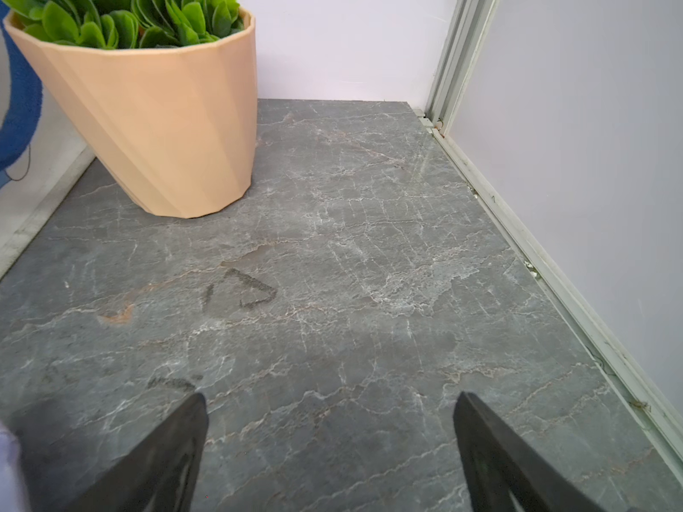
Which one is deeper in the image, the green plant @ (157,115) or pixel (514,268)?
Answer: It's pixel (514,268).
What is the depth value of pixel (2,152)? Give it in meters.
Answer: 0.159 m from the camera.
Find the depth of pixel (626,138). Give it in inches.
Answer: 9.7 in.
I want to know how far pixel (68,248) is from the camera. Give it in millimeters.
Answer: Roughly 205 mm.
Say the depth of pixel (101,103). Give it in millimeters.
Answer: Around 149 mm.
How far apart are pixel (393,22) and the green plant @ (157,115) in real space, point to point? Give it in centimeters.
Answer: ~32.0 cm
